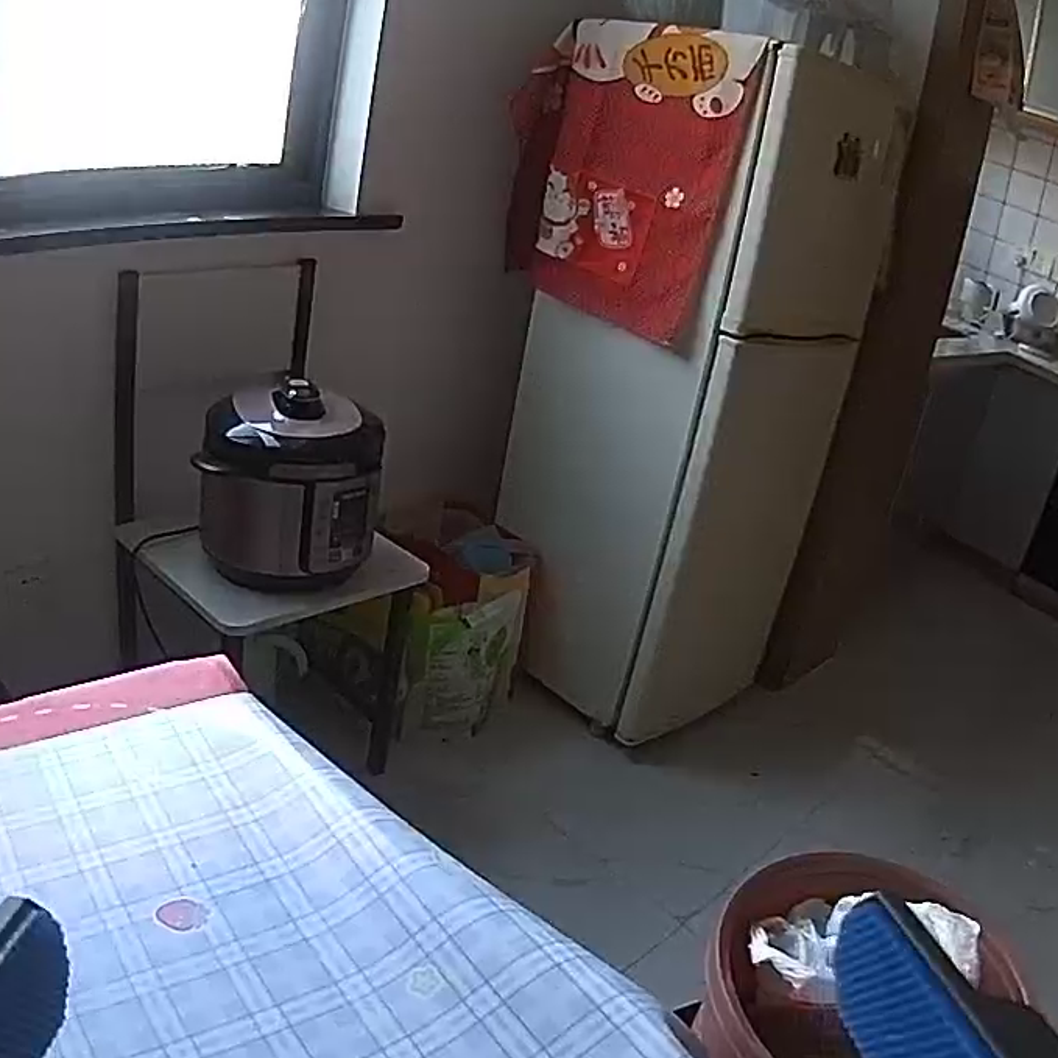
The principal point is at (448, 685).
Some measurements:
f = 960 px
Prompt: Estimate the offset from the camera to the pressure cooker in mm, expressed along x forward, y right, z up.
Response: [1293, -237, 240]

